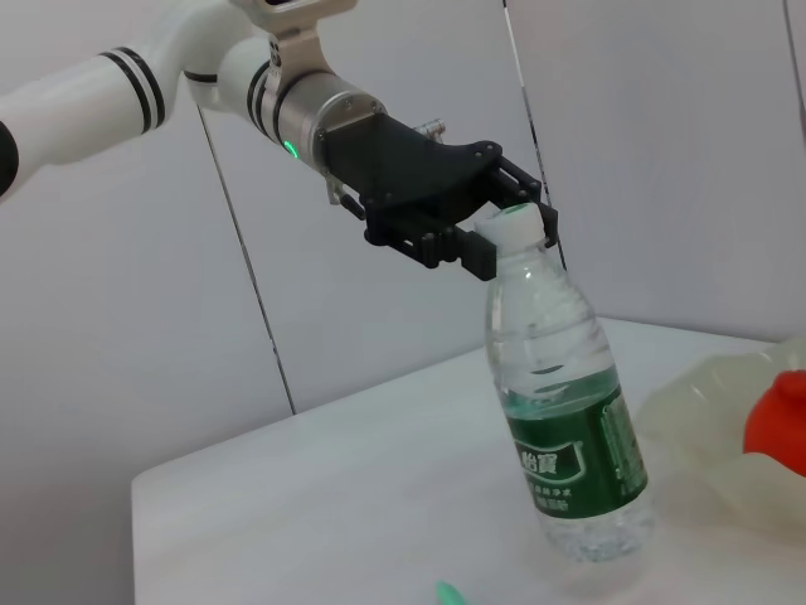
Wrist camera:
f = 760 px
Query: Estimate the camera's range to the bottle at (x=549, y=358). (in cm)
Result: 38.7 cm.
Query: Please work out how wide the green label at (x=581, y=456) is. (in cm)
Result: 6.1 cm.
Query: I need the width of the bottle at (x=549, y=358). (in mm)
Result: 61 mm.
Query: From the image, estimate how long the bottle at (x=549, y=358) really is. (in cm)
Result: 19.0 cm.
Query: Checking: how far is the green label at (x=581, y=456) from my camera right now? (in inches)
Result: 15.3 in.
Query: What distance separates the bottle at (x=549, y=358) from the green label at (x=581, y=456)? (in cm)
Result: 5.3 cm.
